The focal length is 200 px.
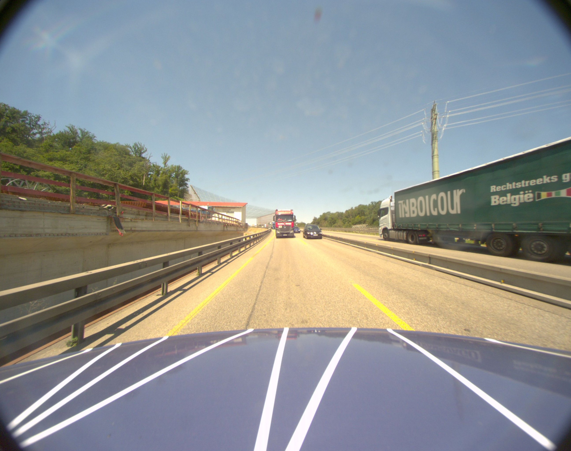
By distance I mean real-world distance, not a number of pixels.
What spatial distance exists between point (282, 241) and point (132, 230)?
13.8m

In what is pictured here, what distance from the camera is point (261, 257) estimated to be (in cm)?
1110

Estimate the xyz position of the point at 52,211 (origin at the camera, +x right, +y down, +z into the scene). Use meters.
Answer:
(-8.16, -0.57, 6.99)

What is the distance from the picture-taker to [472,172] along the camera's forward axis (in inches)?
372

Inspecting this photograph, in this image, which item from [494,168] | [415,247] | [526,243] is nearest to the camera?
[526,243]

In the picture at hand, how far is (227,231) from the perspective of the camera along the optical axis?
3135cm

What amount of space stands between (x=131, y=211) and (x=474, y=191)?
1716 centimetres

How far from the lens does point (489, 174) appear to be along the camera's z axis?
8.72 metres

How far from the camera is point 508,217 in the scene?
795cm

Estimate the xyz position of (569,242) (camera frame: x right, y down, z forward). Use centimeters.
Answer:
(892, 46, 632)

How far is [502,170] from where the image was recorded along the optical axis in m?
8.15

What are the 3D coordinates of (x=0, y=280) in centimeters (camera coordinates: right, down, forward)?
(-910, 166, 637)

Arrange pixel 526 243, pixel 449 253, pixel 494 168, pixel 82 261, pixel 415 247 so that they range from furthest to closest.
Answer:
1. pixel 415 247
2. pixel 449 253
3. pixel 82 261
4. pixel 494 168
5. pixel 526 243

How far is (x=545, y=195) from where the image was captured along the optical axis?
22.4 ft

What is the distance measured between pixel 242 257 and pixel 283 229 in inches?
594

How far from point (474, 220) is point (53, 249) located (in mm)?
17686

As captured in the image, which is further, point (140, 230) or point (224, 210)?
point (224, 210)

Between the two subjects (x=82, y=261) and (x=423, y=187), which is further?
(x=423, y=187)

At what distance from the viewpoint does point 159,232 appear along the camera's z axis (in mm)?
13093

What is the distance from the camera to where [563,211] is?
252 inches

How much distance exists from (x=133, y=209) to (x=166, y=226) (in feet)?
11.2

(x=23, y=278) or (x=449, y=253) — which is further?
(x=449, y=253)

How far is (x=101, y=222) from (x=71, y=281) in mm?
2718
